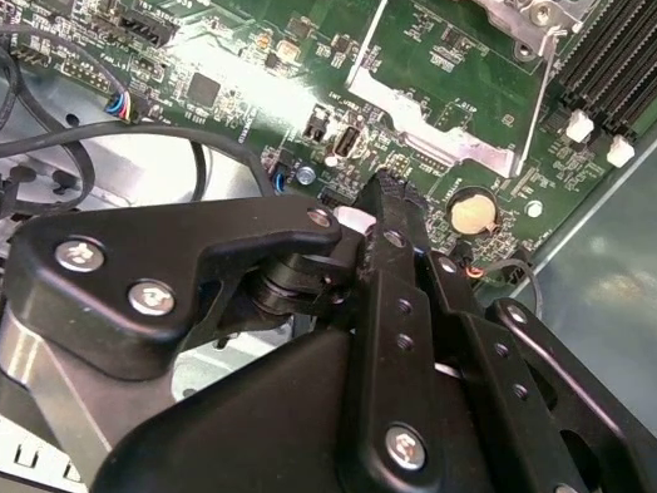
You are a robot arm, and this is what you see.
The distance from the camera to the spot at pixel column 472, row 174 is 8.2 inches.
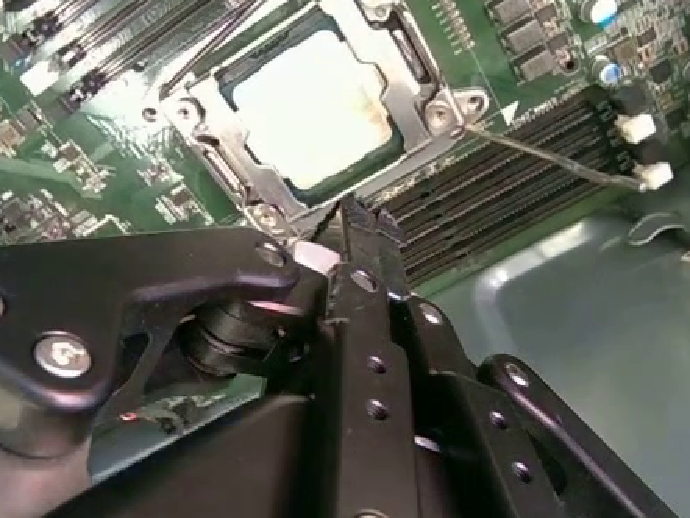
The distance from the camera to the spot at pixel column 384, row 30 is 7.5 inches.
